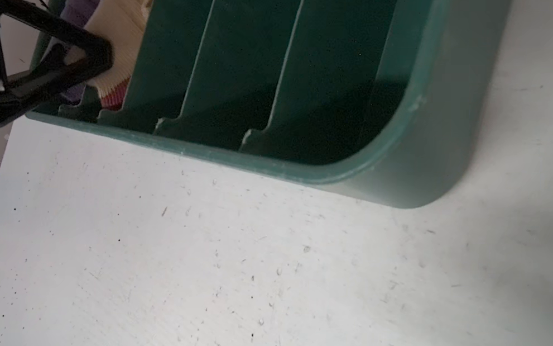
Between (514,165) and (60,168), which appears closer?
(514,165)

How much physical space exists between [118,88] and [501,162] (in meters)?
0.21

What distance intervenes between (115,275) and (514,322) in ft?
0.94

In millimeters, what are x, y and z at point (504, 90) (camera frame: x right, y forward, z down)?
(95, 157, -31)

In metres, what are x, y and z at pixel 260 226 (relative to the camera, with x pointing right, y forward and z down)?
(-0.009, 0.225, 0.031)

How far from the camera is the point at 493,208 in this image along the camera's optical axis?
0.488 feet

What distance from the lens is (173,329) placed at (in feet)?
0.82

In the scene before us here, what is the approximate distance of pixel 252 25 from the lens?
7.89 inches

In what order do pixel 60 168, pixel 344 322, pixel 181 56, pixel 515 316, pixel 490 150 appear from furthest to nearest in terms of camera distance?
1. pixel 60 168
2. pixel 181 56
3. pixel 344 322
4. pixel 490 150
5. pixel 515 316

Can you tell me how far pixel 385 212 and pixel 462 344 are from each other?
2.46 inches

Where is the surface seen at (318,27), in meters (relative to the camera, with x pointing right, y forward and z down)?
(0.017, 0.157, -0.054)

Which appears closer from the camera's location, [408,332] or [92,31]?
[408,332]

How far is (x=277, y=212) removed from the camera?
0.22 m

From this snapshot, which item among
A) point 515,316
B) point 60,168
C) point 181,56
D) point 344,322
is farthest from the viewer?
point 60,168

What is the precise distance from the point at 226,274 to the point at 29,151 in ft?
1.37

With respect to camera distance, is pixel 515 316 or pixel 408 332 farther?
pixel 408 332

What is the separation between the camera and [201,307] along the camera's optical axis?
0.24m

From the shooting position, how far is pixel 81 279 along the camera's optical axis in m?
0.35

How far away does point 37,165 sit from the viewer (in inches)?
19.15

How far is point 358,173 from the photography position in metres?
0.10

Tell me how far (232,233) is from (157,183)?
101 millimetres

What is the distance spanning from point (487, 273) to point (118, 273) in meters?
0.28

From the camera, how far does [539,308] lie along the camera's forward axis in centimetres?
13.1
